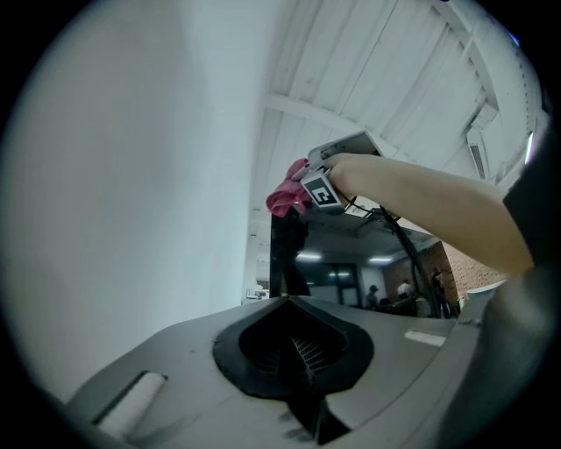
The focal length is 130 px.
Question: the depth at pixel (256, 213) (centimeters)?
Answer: 227.2

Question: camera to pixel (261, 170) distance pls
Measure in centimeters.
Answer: 157.5

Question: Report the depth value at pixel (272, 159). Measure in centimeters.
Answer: 144.5

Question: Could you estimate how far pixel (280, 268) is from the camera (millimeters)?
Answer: 246

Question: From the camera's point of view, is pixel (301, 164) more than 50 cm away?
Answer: No.

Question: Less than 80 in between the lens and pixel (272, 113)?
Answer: Yes.

